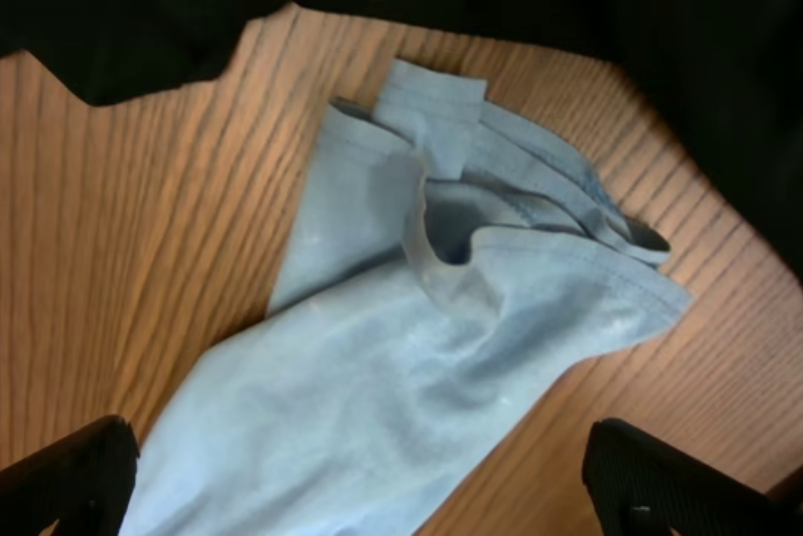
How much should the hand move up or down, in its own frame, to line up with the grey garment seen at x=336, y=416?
down by 4.2 in
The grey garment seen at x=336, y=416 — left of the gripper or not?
yes
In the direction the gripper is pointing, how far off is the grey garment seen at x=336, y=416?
approximately 5.0 in
